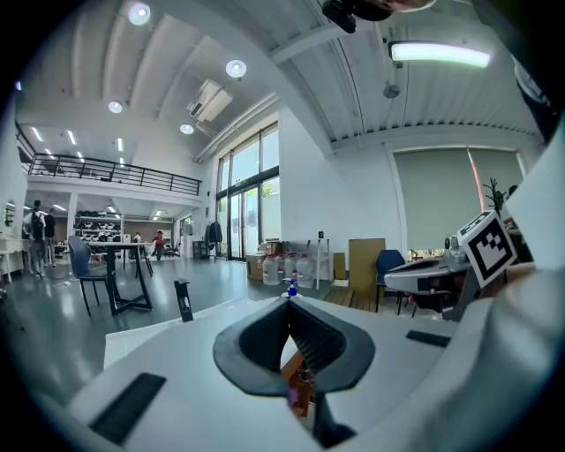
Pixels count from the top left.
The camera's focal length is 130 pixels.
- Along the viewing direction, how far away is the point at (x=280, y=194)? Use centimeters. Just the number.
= 302.2
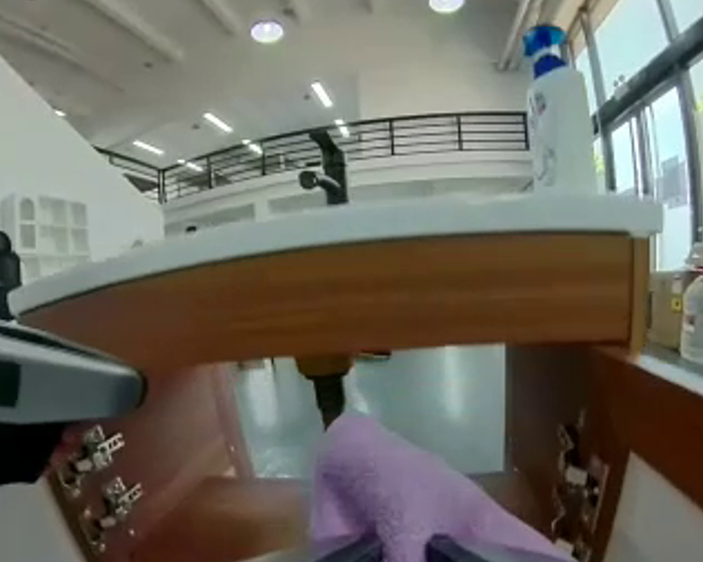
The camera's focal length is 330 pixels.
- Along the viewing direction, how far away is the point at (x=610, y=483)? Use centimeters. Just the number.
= 15.0
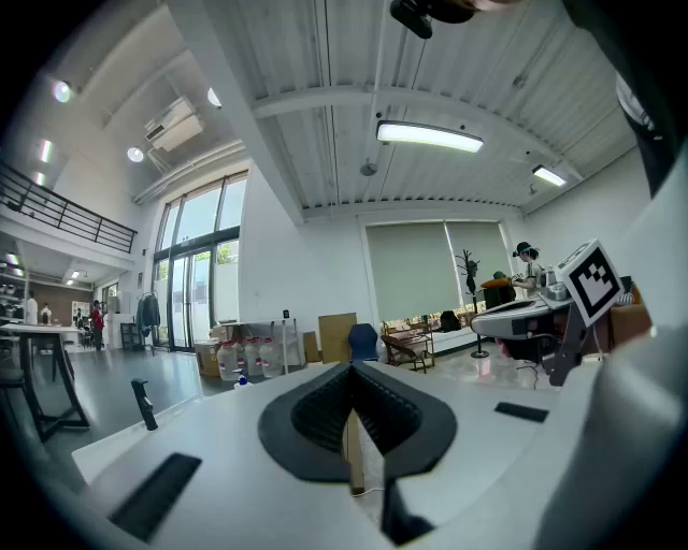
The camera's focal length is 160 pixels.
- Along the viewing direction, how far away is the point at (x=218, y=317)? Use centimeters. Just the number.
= 286.4
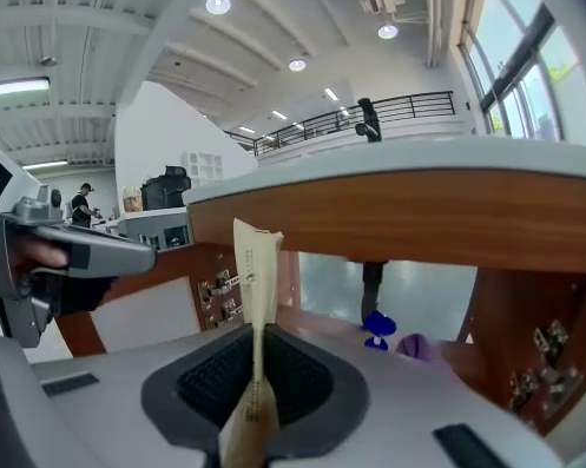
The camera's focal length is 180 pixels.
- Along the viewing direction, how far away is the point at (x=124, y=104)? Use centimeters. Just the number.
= 164.3
